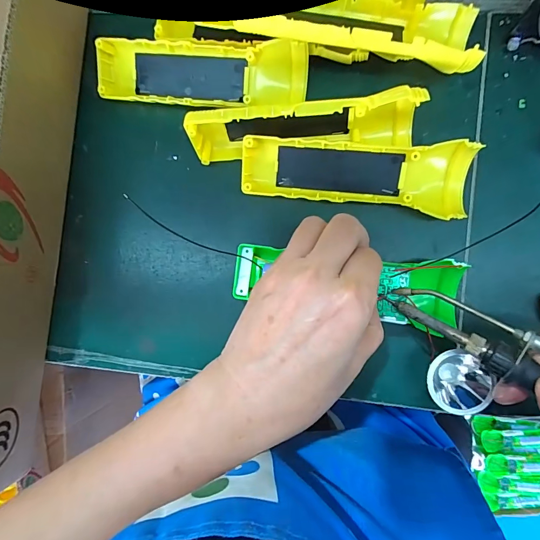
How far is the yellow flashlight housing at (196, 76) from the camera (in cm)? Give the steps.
Endpoints: (96, 72), (307, 73)
Physical size ~ 16.3 cm
Apparent size = sqrt((307 - 96)**2 + (73 - 72)**2) = 211 px
Focal length ~ 350 px
Depth = focal length * physical size / apparent size = 350 * 16.3 / 211 = 27.0 cm
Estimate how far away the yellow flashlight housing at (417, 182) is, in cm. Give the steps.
Endpoints: (240, 175), (465, 181)
Physical size ~ 16.4 cm
Apparent size = sqrt((465 - 240)**2 + (181 - 175)**2) = 225 px
Depth = focal length * physical size / apparent size = 350 * 16.4 / 225 = 25.5 cm
